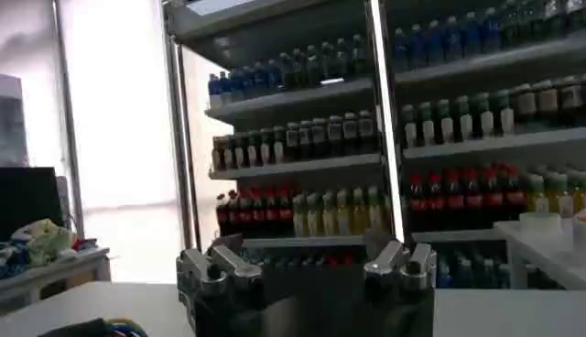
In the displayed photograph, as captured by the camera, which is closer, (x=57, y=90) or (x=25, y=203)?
(x=25, y=203)

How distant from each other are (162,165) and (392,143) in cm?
197.8

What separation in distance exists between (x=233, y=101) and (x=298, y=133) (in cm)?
42.9

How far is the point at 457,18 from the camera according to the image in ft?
4.360

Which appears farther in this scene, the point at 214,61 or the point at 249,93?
the point at 214,61

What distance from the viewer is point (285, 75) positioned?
5.044 feet

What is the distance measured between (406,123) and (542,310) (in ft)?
3.251

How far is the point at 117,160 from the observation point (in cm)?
266.2

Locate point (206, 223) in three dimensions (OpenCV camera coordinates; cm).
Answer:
(-71.3, 39.2, 240.4)

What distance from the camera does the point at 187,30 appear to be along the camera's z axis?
1553 millimetres

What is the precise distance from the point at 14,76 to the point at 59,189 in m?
1.304

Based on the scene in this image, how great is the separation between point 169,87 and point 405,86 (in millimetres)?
1861

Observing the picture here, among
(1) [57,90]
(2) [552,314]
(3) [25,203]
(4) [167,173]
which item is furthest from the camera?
(1) [57,90]

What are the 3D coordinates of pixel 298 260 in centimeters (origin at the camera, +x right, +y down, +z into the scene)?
(0.9, 44.9, 158.4)

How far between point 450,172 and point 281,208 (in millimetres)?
788

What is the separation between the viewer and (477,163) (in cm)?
150.0

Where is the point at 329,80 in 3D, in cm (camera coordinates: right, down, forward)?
(16.2, -46.4, 149.6)

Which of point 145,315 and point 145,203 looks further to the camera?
point 145,203

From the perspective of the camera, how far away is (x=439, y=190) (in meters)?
1.280

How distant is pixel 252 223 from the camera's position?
1561mm

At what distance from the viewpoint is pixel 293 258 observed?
1616mm

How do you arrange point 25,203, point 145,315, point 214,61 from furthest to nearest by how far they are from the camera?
point 214,61
point 25,203
point 145,315

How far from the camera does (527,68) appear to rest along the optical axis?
4.214ft
